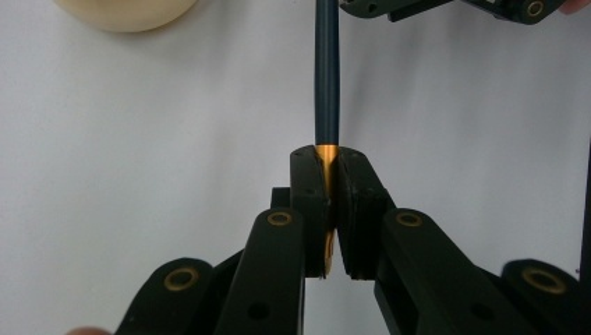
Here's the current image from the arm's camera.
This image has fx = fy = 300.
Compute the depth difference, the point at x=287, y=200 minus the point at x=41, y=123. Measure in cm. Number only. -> -8.9
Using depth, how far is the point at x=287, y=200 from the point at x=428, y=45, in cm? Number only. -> 15.2
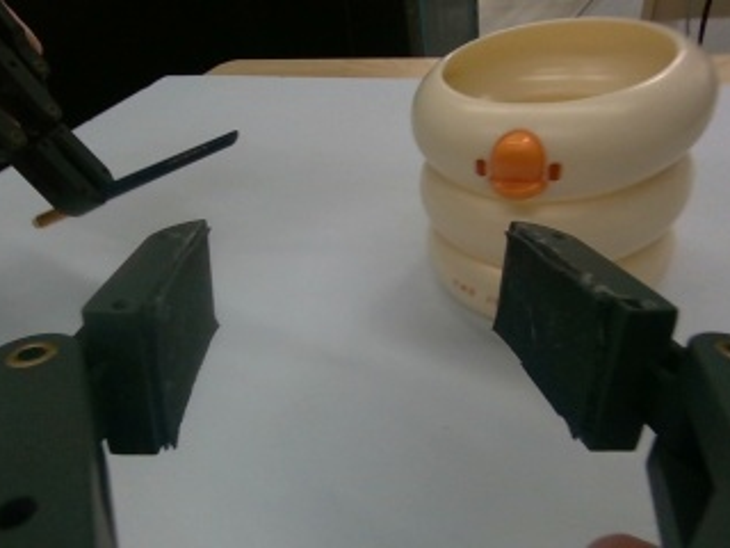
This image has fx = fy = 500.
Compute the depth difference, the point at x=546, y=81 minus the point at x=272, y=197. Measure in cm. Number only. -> -12.4
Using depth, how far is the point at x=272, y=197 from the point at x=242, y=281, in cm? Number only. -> 8.6
